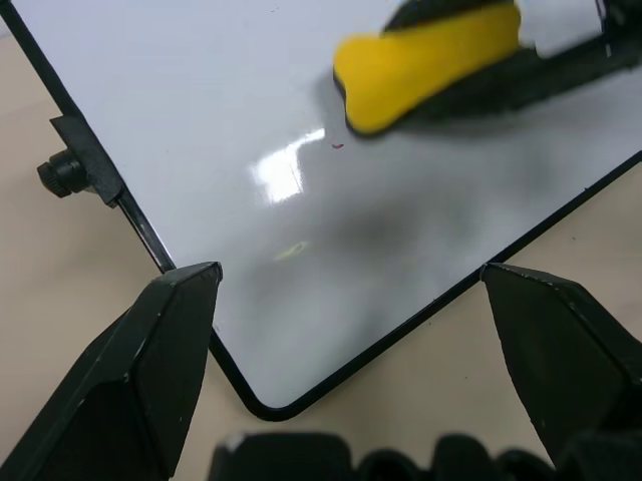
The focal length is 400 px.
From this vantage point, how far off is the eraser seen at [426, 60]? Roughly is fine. Approx. 14 cm
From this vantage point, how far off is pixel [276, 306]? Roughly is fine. Approx. 13 cm
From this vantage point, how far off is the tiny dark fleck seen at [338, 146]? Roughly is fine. Approx. 15 cm
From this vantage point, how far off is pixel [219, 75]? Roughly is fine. Approx. 14 cm
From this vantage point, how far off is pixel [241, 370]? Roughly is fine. Approx. 13 cm
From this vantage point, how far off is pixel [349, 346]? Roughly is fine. Approx. 14 cm
